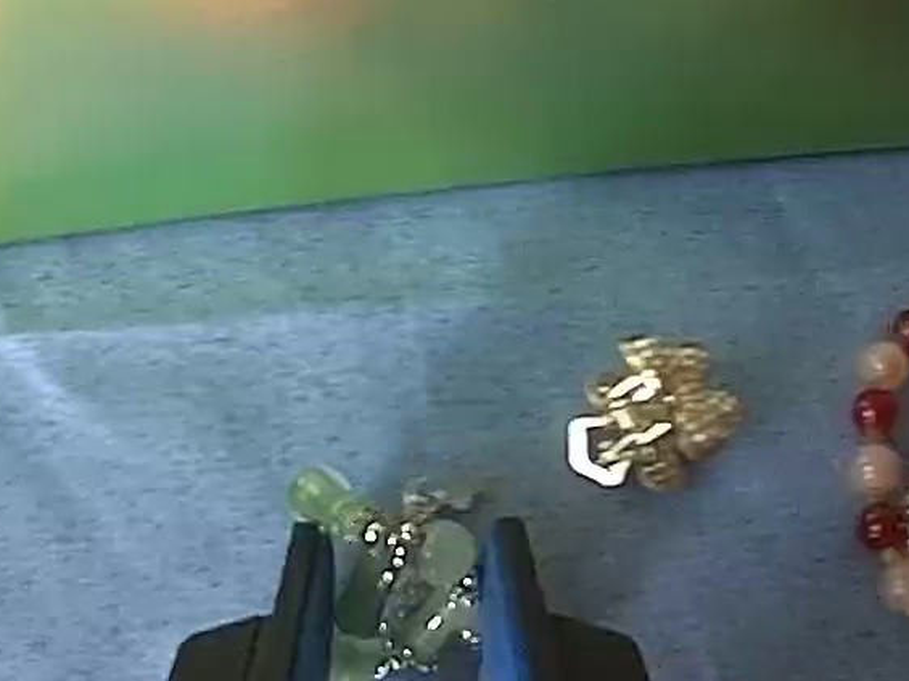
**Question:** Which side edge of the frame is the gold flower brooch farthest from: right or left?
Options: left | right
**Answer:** left

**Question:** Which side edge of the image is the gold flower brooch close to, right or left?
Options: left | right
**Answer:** right

